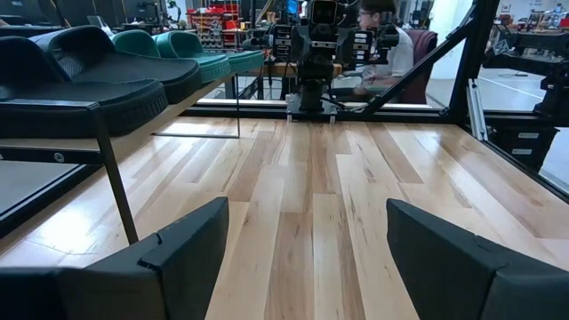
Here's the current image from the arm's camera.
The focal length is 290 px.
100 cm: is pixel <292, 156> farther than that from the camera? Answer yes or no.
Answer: no
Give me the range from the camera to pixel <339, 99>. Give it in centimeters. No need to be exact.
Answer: About 72 cm.
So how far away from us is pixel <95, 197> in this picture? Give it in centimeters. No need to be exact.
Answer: It's 42 cm away.
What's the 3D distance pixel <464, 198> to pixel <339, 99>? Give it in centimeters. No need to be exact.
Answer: Best guess: 39 cm.
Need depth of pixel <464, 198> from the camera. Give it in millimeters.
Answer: It's roughly 425 mm from the lens.
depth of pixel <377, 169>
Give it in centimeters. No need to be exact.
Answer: I'd say 51 cm.
